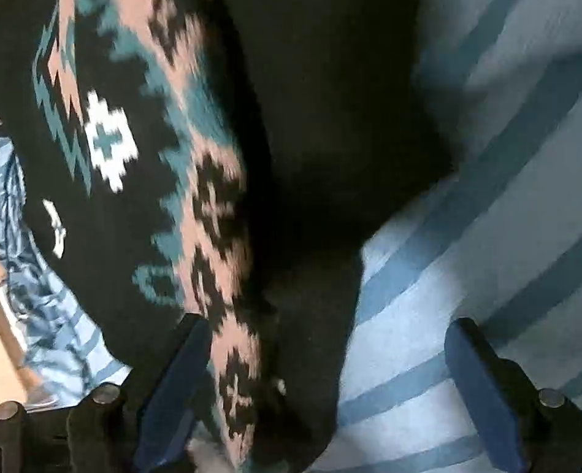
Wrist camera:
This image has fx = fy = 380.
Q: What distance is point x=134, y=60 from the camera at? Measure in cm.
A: 14.3
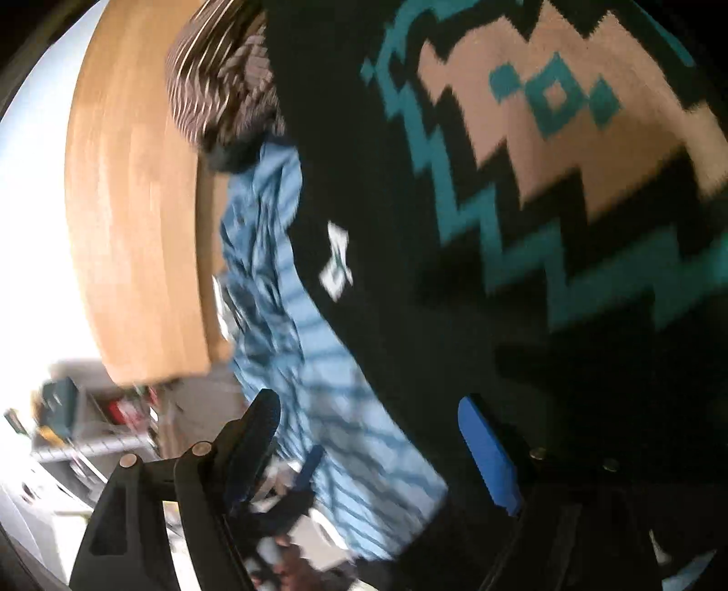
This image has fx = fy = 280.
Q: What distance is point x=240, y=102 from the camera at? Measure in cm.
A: 23.8
